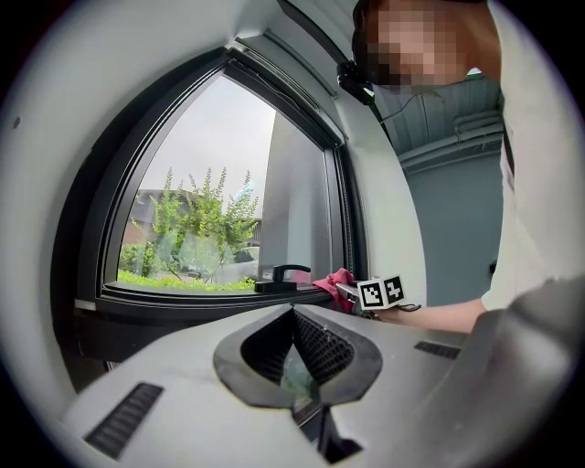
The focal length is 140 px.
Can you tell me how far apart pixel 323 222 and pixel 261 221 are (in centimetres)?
34.9

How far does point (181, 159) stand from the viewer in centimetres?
24.1

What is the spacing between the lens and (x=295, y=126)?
1.967 ft

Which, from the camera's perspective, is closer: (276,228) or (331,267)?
(276,228)

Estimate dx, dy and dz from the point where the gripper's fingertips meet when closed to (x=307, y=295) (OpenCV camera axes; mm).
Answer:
(34, 97, 220)

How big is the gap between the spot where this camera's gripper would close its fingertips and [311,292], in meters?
0.27

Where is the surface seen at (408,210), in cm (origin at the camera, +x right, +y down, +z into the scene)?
(45.8, -9.9, 44.0)

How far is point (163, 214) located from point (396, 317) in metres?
0.54

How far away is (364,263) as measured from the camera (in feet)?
1.69

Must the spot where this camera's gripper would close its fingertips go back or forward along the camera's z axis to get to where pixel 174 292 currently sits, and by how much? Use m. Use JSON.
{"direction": "forward", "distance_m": 0.065}

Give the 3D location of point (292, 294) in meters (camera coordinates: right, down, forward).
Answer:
(0.003, 0.138, 0.307)

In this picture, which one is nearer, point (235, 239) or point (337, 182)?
point (235, 239)

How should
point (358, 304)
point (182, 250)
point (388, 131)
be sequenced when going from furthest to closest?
point (388, 131)
point (358, 304)
point (182, 250)

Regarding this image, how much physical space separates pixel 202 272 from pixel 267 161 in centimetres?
39.9

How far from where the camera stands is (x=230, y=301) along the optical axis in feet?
0.69

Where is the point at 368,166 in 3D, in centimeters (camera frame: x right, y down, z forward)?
(38.5, -34.2, 58.7)

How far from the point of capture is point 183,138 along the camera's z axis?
240 mm

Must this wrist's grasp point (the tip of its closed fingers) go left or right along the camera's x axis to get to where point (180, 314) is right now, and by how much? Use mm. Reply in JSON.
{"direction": "left", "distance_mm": 153}

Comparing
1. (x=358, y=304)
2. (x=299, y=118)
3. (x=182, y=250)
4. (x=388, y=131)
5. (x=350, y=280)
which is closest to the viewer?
(x=182, y=250)

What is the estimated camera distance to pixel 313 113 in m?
0.52

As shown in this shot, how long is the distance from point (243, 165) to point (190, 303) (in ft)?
1.21

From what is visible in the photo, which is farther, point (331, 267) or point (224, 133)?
point (331, 267)

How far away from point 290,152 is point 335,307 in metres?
0.63

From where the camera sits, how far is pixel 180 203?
0.24 metres

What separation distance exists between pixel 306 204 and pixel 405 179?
440mm

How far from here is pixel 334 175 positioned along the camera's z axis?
2.119 ft

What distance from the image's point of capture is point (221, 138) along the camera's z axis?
12.55 inches
